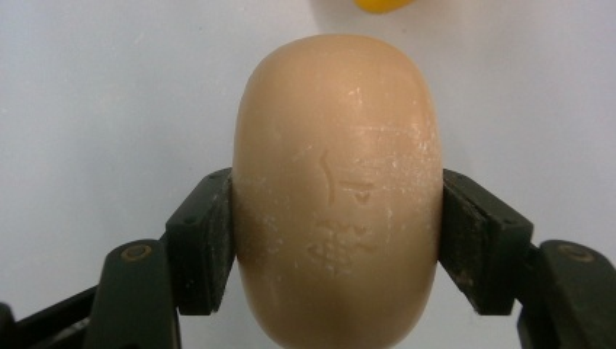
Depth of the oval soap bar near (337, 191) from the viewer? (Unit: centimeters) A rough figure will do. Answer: ~7 cm
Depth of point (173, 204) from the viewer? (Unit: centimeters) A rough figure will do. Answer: ~15 cm
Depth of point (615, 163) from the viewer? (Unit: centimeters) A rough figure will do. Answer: ~16 cm
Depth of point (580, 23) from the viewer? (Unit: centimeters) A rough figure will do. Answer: ~16 cm
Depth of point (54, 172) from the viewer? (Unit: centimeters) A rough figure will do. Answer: ~15 cm
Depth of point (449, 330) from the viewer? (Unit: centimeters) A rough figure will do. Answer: ~16 cm
